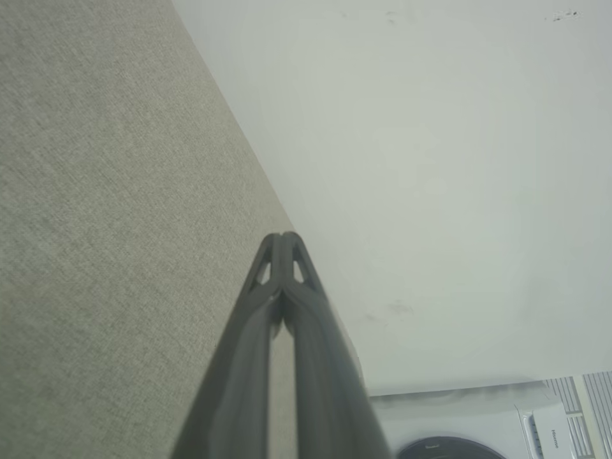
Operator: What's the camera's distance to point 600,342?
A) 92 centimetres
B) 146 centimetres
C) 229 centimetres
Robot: A
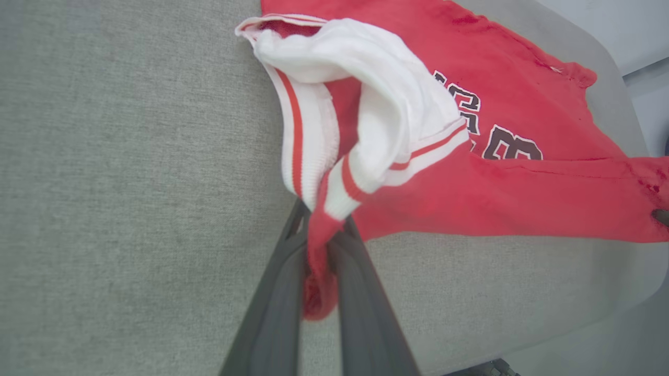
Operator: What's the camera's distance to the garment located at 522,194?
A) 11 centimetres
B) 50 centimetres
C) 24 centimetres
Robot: C
